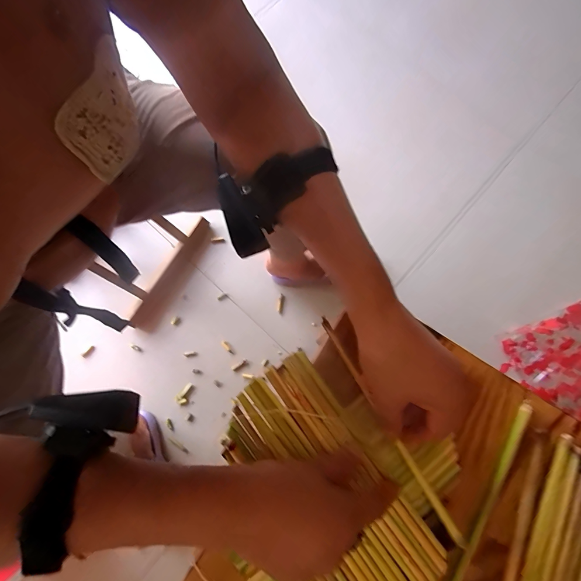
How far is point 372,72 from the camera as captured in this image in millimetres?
1229

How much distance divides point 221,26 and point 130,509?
32.9cm

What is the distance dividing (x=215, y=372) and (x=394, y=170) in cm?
107.2

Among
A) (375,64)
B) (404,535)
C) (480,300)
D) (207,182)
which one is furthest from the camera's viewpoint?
(375,64)

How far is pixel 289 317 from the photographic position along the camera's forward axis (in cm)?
75.7

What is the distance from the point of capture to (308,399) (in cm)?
30.8

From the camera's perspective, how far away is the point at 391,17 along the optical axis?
1105mm

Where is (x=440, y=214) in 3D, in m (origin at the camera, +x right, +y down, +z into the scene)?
(0.592, -0.299, 1.294)

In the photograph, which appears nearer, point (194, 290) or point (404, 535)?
point (404, 535)

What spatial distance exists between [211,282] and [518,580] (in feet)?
2.256

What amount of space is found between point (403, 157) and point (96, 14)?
1.292 metres

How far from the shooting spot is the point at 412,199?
1.361m

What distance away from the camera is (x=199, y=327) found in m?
0.761

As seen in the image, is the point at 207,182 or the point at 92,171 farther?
the point at 207,182

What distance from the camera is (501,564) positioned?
0.956 ft

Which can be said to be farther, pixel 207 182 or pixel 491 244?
pixel 491 244

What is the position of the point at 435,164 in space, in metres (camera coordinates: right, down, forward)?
(0.555, -0.481, 1.254)

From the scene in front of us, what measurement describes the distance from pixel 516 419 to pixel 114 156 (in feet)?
1.399

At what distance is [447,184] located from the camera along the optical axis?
49.67 inches

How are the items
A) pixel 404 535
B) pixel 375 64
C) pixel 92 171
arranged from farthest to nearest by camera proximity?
pixel 375 64
pixel 404 535
pixel 92 171

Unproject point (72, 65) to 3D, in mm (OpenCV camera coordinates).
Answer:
(-122, -126, 183)

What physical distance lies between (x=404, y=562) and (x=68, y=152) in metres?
0.411

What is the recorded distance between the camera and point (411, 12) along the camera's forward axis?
1069 mm
